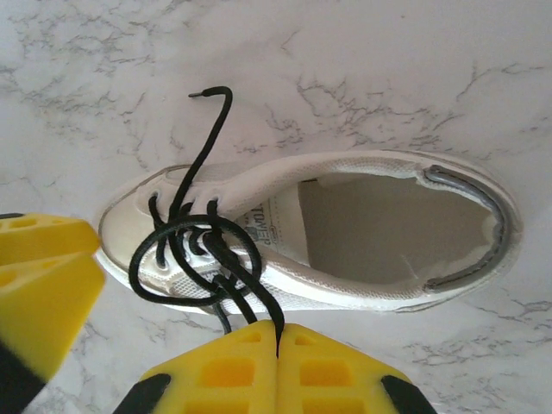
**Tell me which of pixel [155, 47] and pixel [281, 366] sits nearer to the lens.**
Should be pixel [281, 366].

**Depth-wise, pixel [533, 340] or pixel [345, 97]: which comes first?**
That's pixel [533, 340].

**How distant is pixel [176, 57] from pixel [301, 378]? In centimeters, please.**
Roughly 24.1 cm in a straight line.

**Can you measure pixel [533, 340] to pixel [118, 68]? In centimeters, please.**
About 32.2 cm, straight-line.

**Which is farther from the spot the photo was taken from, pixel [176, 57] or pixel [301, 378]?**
I'd go with pixel [176, 57].

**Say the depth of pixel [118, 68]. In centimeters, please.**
Roughly 27.0 cm from the viewpoint.

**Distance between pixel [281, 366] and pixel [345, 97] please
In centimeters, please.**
Around 16.2 cm, point to point.

